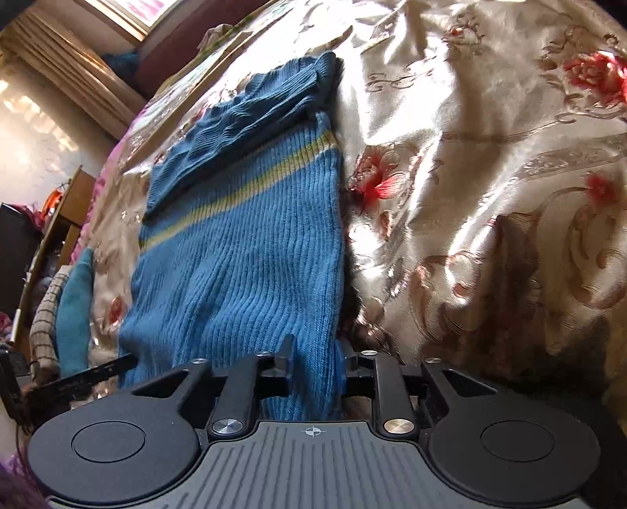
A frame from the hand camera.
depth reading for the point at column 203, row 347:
19.6 centimeters
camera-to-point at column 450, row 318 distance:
11.5 centimeters
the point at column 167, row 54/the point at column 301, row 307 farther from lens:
The point at column 167, row 54
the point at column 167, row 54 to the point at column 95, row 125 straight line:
89.6 centimeters
